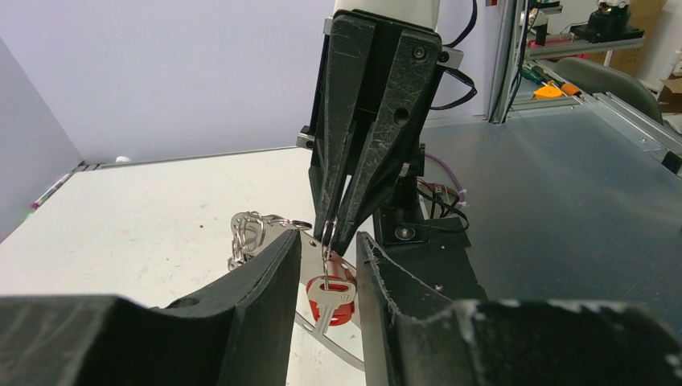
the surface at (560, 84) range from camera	92.1 centimetres.
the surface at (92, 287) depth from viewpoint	53.6 centimetres.
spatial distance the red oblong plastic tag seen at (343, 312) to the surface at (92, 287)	53.4 centimetres.
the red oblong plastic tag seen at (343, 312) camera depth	17.7 centimetres.
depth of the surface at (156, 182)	75.8 centimetres.
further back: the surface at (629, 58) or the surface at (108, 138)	The surface at (629, 58).
